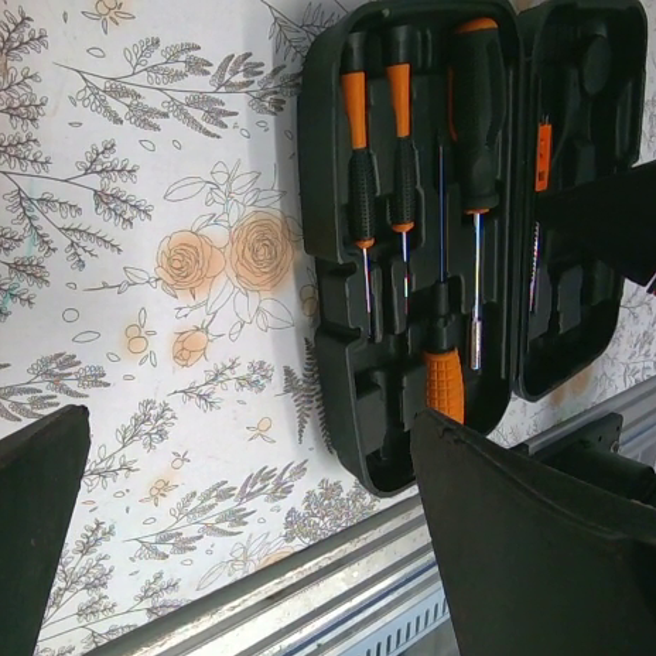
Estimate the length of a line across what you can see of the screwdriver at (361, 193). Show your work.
Physical size ≈ 13.4 cm
Endpoints: (352, 34), (369, 332)
Size in pixels = √((369 − 352)² + (332 − 34)²) = 298 px
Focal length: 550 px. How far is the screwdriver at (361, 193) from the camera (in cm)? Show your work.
Depth = focal length × physical size / size in pixels = 550 × 13.4 / 298 = 24.7 cm
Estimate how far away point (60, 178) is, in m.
0.20
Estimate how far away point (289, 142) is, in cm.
25.8
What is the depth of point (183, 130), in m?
0.23
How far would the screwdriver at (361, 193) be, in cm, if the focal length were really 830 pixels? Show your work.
Depth = focal length × physical size / size in pixels = 830 × 13.4 / 298 = 37.3 cm
